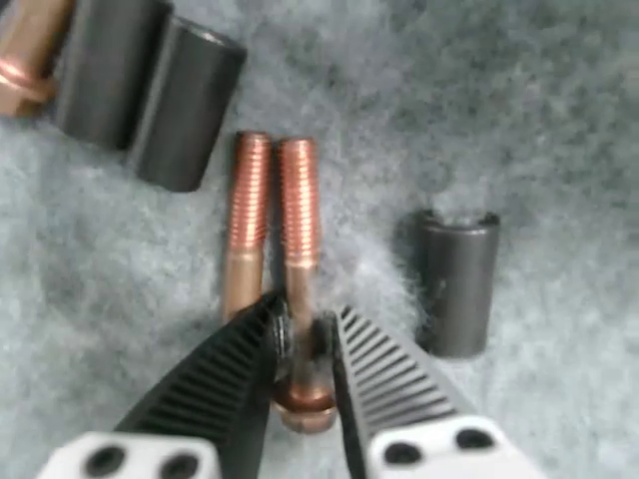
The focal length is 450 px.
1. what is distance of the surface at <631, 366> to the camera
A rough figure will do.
roughly 12 cm
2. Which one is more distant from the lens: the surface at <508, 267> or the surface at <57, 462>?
the surface at <508, 267>
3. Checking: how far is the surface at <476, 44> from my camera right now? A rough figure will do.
roughly 10 cm
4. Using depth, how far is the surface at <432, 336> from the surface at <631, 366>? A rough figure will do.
roughly 5 cm
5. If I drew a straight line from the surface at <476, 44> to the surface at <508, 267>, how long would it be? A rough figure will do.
roughly 5 cm
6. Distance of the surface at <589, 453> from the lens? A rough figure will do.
roughly 13 cm
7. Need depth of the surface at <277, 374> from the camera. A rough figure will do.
roughly 12 cm
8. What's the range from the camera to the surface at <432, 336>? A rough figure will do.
roughly 11 cm
